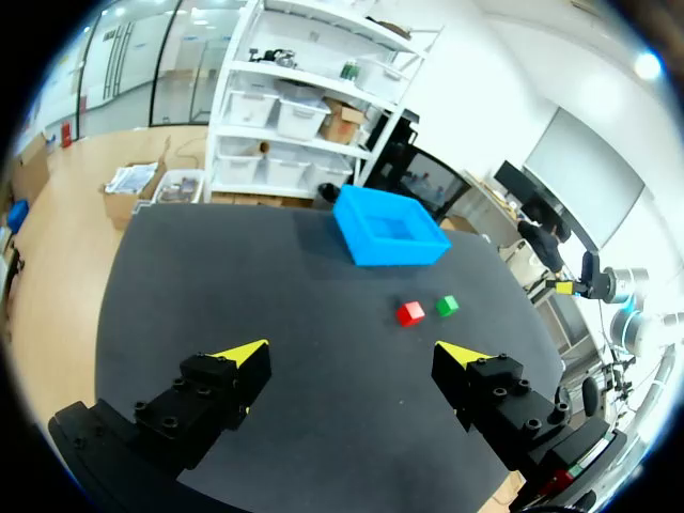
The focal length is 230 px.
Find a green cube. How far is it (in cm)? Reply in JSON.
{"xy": [447, 305], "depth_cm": 40.4}
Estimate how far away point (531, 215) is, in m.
2.27
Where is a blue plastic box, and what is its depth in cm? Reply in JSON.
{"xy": [388, 229], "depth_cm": 54.2}
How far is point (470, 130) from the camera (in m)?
2.07
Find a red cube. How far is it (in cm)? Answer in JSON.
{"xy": [409, 314], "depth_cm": 34.6}
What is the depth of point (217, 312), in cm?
23.8
